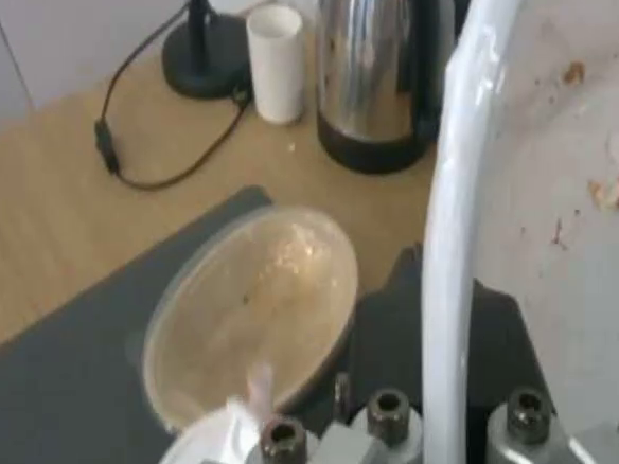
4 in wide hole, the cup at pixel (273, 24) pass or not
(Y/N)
Y
